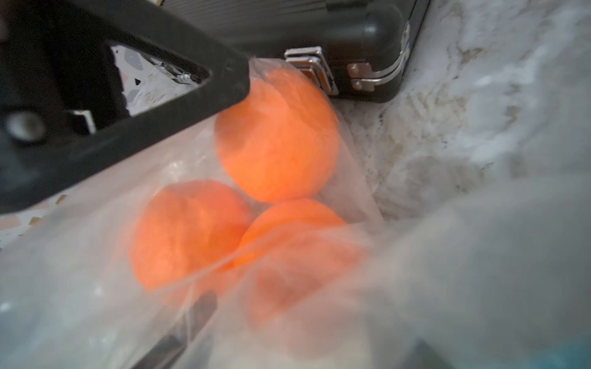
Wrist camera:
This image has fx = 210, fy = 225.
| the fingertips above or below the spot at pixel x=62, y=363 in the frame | above |
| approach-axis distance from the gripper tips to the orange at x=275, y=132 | 1.8 in |
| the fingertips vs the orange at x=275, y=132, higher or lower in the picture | lower |
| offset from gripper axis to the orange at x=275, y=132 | left 0.3 in, up 2.4 in |
